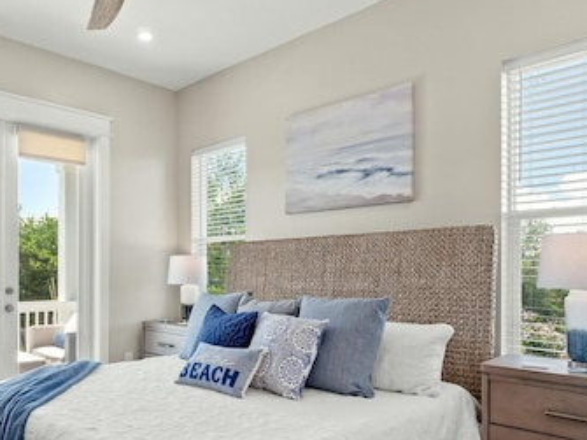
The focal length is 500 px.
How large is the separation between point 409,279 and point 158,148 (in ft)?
9.06

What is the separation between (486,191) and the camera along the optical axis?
123 inches

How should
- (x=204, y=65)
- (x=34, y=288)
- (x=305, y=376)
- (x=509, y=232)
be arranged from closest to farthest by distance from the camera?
(x=305, y=376)
(x=509, y=232)
(x=34, y=288)
(x=204, y=65)

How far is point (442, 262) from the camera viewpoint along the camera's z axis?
3.08 meters

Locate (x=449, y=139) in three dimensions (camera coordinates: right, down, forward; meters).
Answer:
(0.89, -0.46, 3.27)

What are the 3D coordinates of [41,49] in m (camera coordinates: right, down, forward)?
(-2.03, -1.36, 3.89)

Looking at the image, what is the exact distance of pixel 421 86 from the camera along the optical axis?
3.41 m

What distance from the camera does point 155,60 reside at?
426cm

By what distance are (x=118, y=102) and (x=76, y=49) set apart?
604 mm

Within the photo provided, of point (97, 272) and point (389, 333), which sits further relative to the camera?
point (97, 272)

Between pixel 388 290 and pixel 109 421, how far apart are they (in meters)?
1.95

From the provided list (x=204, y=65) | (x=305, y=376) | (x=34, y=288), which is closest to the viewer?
(x=305, y=376)

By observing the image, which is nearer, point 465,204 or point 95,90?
point 465,204

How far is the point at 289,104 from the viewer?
4.04m

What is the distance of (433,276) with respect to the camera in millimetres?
3089

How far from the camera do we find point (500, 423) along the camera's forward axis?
2.44 m

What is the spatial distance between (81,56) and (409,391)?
3554mm

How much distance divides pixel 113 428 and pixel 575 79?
9.28 ft

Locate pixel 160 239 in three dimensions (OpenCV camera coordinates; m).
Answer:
(-1.29, 0.19, 4.70)

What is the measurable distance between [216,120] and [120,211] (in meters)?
1.20

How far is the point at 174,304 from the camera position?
188 inches

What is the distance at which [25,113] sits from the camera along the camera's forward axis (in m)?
3.72

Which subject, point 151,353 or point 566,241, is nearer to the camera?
point 566,241
